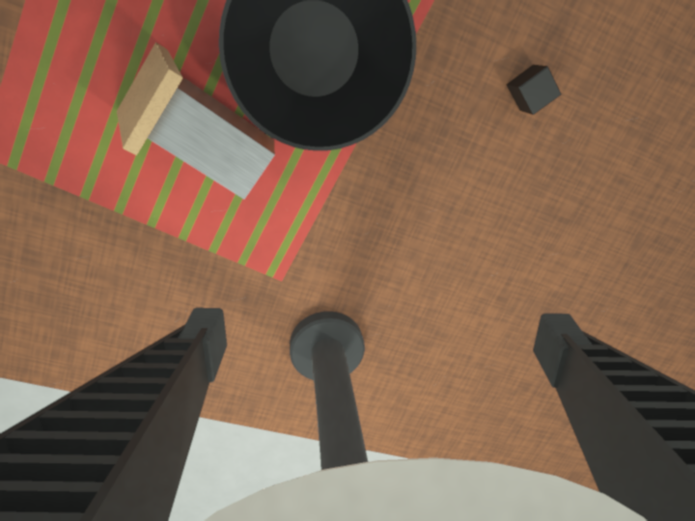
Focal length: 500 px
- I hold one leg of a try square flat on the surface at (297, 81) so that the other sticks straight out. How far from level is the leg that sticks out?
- 90 deg
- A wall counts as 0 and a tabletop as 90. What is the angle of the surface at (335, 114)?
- 36 deg
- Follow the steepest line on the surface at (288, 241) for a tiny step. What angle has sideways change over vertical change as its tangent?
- 90 deg
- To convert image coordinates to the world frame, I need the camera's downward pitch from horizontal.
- 65 deg
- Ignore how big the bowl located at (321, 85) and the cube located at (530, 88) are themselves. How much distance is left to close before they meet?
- 4.7 in
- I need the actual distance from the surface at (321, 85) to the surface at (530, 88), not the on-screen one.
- 7.9 in
